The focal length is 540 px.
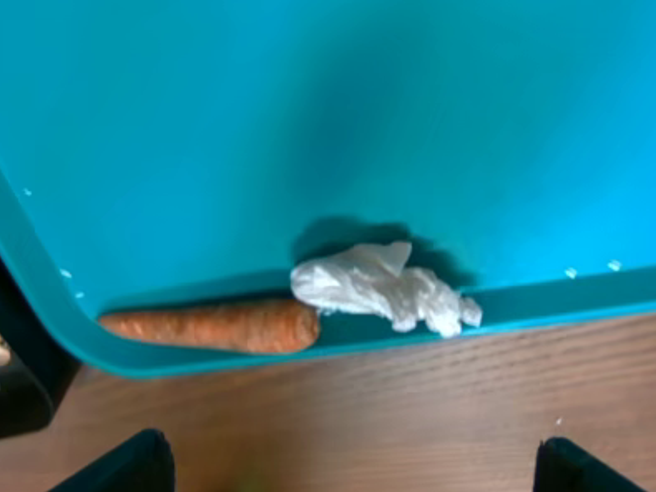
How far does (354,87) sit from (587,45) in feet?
0.309

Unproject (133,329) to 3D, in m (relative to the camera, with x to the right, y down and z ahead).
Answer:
(-0.103, 0.045, 0.290)

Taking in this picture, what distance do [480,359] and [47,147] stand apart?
0.244 metres

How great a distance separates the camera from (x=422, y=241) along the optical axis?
0.844 ft

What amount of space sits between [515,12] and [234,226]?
157 mm

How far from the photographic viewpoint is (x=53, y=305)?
0.981 feet

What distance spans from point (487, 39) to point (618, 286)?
12.7 centimetres

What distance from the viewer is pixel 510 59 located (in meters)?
0.216

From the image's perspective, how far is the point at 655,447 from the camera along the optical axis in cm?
29.0

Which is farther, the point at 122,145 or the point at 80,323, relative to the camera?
the point at 80,323

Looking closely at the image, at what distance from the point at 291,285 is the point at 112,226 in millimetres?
101

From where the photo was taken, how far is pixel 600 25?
0.673 feet

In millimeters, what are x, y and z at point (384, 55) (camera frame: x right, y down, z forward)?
(24, -78, 225)

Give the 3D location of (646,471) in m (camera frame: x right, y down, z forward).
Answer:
(0.186, 0.131, 0.297)

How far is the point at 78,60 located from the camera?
9.80 inches

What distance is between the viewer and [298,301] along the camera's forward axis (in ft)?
0.871

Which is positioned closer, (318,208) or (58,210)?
(318,208)

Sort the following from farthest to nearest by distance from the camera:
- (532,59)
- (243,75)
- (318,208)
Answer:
(318,208)
(243,75)
(532,59)

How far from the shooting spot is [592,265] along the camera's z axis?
247 mm

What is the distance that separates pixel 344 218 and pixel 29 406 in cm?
23.0

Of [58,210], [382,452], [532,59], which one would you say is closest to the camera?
[532,59]

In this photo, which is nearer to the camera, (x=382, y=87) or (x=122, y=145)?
(x=382, y=87)

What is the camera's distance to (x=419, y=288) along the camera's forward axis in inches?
9.54
